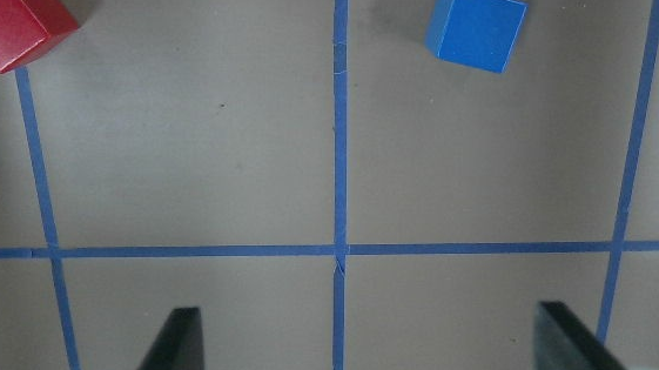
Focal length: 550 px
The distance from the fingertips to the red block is thirteen inches.
